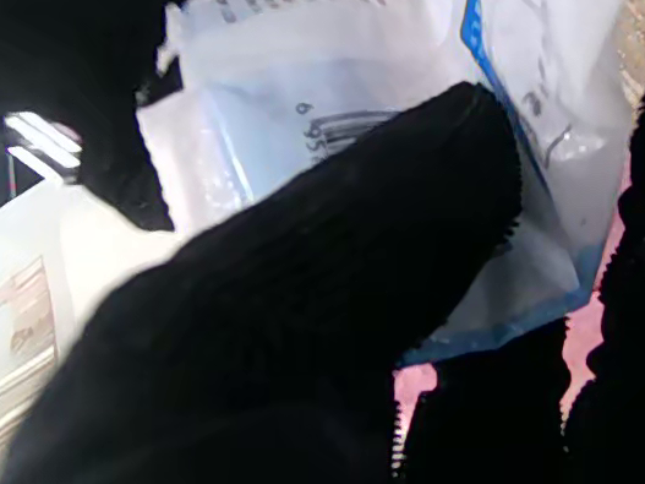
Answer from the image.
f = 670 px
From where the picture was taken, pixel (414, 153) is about 3in away.
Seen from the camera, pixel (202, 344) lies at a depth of 3in.
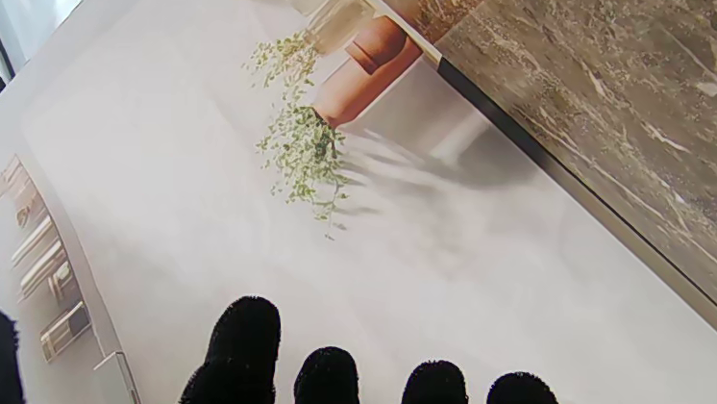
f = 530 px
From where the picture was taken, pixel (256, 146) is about 32in away.
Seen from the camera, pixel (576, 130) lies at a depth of 17in.
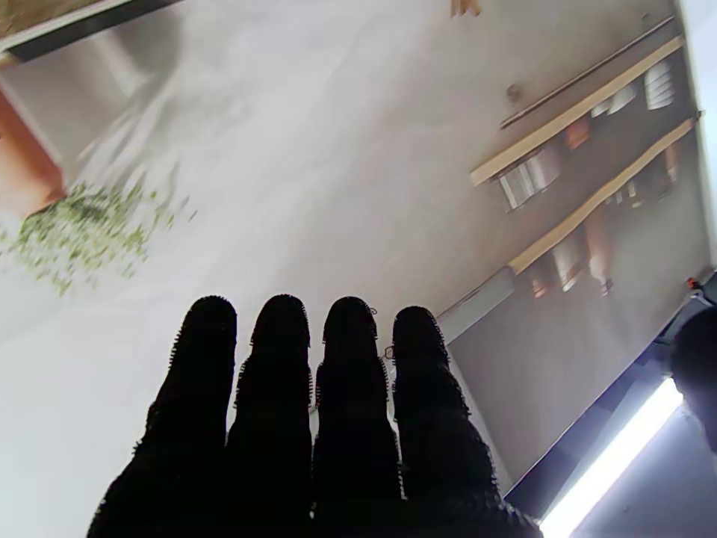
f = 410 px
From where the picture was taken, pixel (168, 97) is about 21in away.
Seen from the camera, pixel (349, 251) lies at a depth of 27in.
